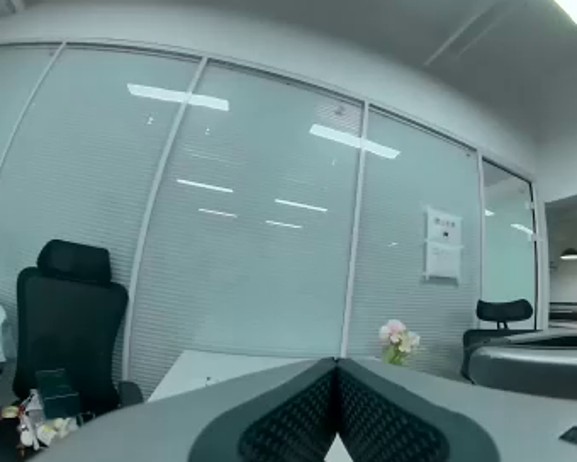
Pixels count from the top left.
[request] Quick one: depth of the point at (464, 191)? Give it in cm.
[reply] about 165.3 centimeters
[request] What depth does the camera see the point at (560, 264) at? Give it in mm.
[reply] about 2150 millimeters
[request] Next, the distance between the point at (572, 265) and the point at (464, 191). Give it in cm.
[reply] about 239.7 centimeters
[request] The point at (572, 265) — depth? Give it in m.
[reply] about 2.028 meters
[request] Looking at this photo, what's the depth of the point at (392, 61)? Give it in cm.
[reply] about 172.9 centimeters
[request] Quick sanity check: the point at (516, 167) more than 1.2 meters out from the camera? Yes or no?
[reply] yes
